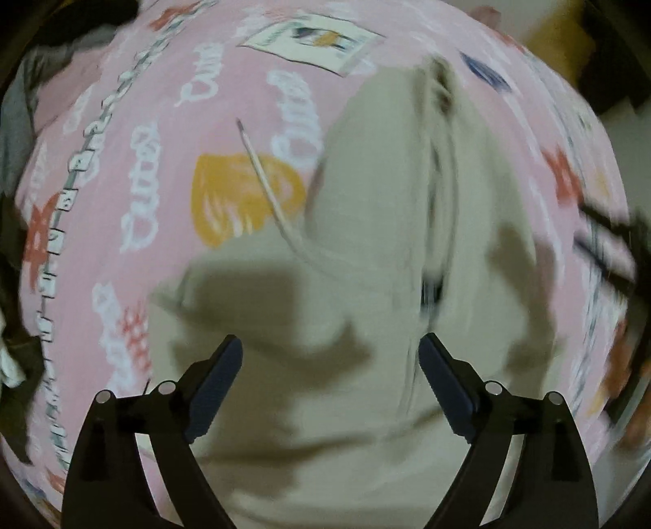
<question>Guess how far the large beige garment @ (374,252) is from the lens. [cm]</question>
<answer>21.0 cm</answer>
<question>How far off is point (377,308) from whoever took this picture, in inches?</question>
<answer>8.2 in</answer>
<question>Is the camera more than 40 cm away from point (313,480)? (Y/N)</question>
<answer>N</answer>
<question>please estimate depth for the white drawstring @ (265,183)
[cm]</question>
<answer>23.1 cm</answer>
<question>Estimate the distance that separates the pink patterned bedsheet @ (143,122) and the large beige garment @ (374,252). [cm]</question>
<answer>32.9 cm</answer>
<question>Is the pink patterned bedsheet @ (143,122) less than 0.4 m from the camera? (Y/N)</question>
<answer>Y</answer>
